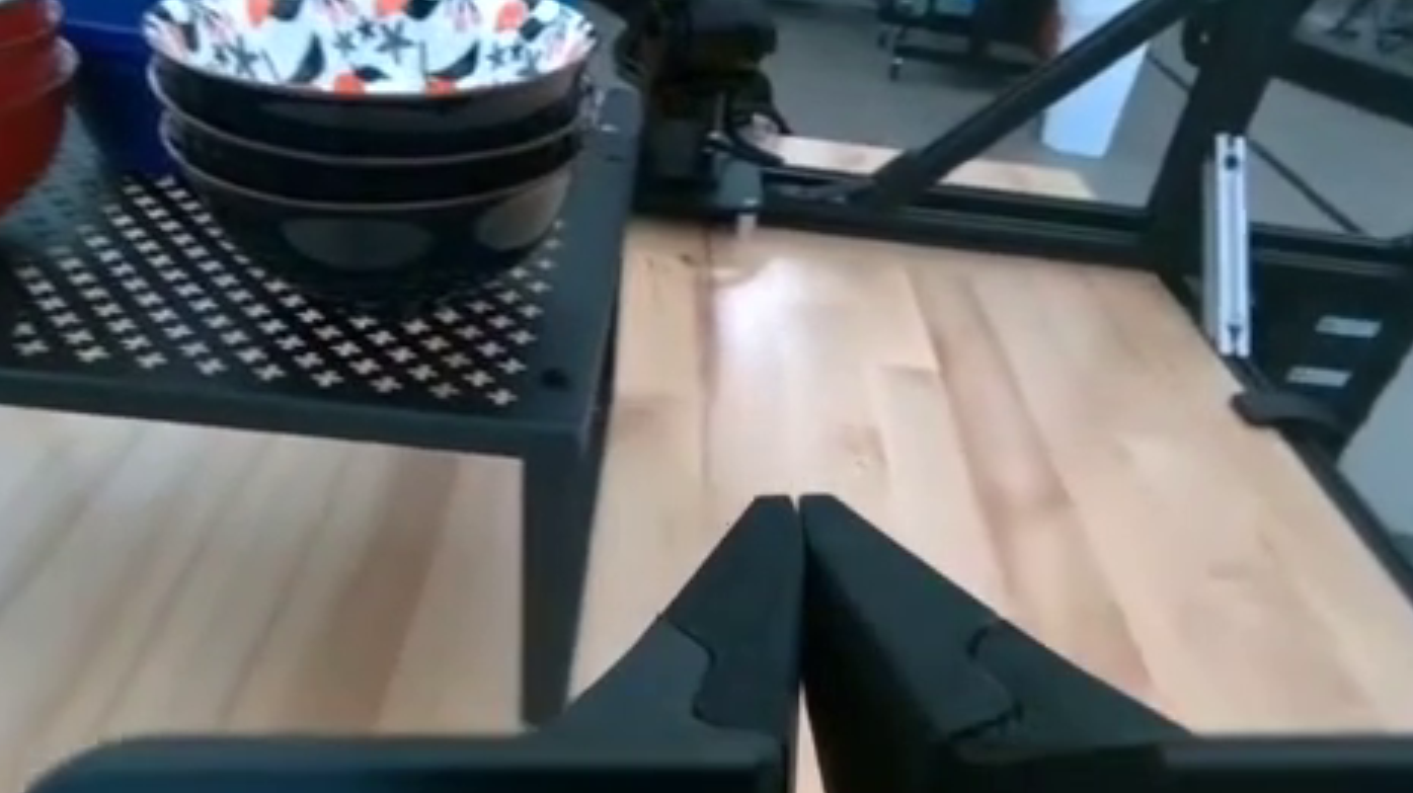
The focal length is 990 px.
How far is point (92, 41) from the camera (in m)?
0.319
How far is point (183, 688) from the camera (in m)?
0.340
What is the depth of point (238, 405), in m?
0.262
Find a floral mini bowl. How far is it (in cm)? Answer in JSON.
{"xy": [357, 59], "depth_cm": 31.0}
